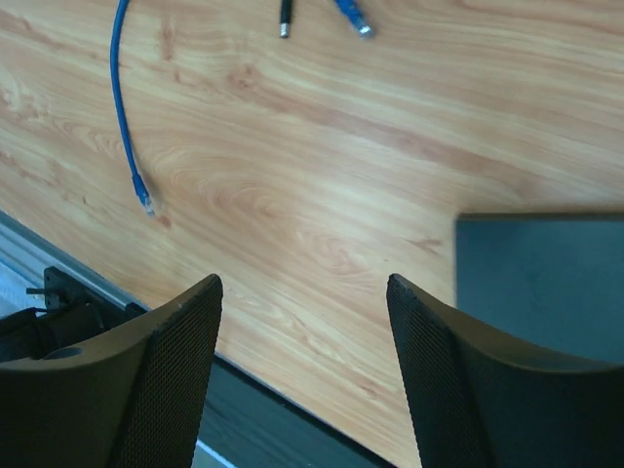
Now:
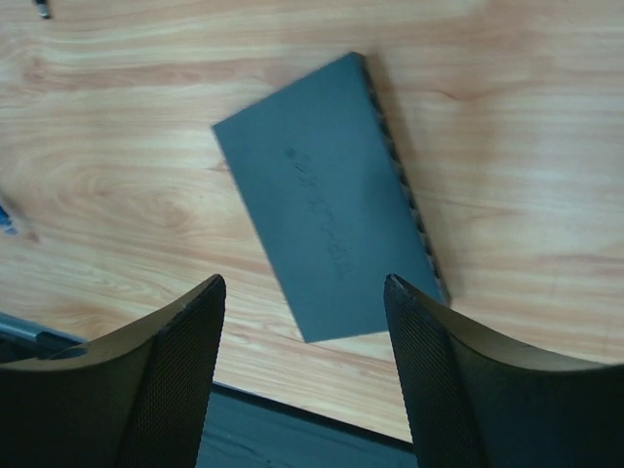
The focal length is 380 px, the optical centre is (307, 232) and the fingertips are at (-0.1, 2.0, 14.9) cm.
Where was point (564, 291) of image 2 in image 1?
out of view
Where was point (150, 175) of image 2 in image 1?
[334, 219]
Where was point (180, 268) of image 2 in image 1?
[327, 310]
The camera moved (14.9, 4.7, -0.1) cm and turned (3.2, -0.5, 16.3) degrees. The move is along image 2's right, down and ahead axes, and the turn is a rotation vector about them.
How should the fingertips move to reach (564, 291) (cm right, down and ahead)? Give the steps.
Same point in image 1: out of view, so can't triangulate
Depth by eye ≈ 20.9 cm
Right of the camera ≈ 14.4 cm
Down from the camera ≈ 3.3 cm
Offset = (right, down, depth) - fingertips = (14.4, 3.3, 20.9) - (-0.1, 2.0, 14.9) = (14.5, 1.3, 6.0) cm
Between the fingers? no
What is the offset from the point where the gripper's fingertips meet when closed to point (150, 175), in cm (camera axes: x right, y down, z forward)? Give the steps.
Same point in image 1: (334, 219)
Lens distortion: small
Corrected for the turn = (334, 219) rotated by (-3.2, 0.5, -16.3) degrees = (336, 232)
Disparity in x = 336 - 150 = 186 px
Pixels from centre = 336 - 307 = 29 px
Depth = (focal length × move right - pixels from centre × move ahead) / disparity = (380 × 14.9 - 29 × (-0.1)) / 186 = (5662 - (-2.9)) / 186 = 5664.9 / 186 = 30.5 cm
Right of the camera = (x - centre x) × depth / focal length = (150 - 307) × 30.5 / 380 = -12.6 cm
Down from the camera = (y - centre y) × depth / focal length = (175 - 232) × 30.5 / 380 = -4.6 cm
Offset = (right, down, depth) - fingertips = (-12.6, -4.6, 30.5) - (-0.1, 2.0, 14.9) = (-12.5, -6.6, 15.6) cm
Between the fingers? no
